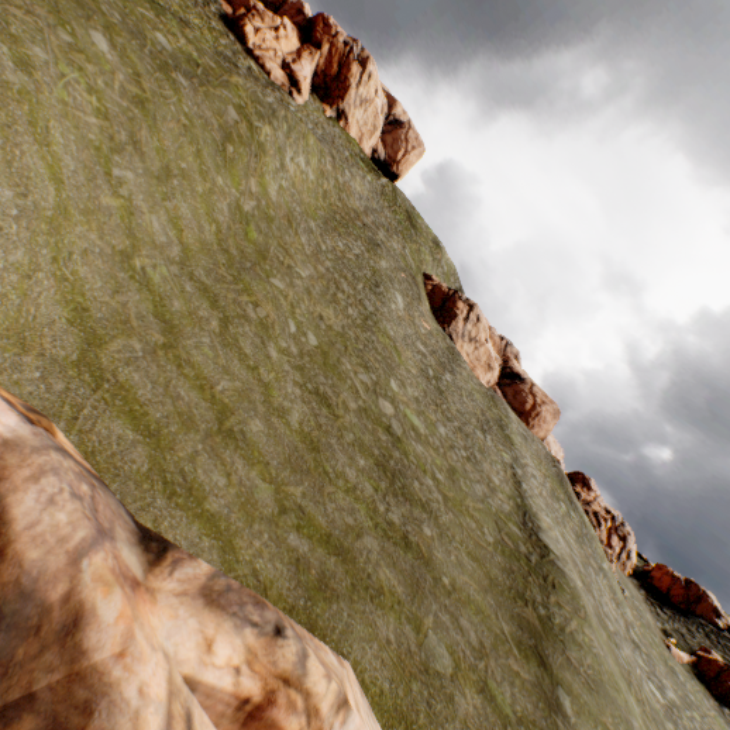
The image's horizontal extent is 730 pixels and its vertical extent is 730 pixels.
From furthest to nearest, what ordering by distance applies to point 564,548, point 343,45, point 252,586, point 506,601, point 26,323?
1. point 343,45
2. point 564,548
3. point 506,601
4. point 252,586
5. point 26,323

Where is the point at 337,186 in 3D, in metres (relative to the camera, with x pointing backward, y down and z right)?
(-47.49, -19.14, -2.84)

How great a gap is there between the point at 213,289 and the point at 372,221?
38169 mm

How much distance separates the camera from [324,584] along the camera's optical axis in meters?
12.9

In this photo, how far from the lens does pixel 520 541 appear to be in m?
25.1

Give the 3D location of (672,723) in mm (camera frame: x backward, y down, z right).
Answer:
(-26771, 21021, 18175)

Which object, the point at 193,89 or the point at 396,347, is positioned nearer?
the point at 193,89

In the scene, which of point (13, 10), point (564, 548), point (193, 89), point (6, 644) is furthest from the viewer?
point (564, 548)

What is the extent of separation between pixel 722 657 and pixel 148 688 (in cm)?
5952

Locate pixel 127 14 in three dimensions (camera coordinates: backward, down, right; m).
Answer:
(-20.84, -16.42, -11.06)

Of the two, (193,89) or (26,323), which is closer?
(26,323)

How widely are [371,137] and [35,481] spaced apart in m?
73.2

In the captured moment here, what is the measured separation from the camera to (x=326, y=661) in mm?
8197

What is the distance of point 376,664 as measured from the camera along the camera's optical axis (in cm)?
1204

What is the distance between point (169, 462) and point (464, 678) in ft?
35.6

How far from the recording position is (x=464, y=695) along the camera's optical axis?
44.1 ft

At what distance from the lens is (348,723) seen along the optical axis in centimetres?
768

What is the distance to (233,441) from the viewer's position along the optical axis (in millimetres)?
13950

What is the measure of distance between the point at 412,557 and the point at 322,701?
32.9 feet

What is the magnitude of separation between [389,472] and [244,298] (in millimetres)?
10147

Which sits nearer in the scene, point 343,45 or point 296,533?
point 296,533

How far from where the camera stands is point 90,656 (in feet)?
16.9

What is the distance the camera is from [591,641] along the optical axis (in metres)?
20.9
